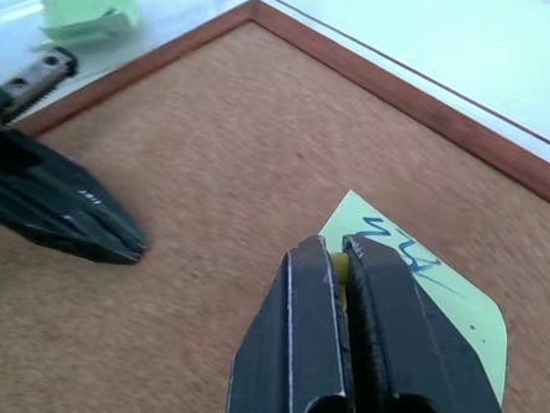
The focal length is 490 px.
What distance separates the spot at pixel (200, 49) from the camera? 31.1 cm
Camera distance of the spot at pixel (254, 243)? 21.1 cm
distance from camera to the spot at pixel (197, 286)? 20.1 cm
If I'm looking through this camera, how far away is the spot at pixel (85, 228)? 20.1 cm
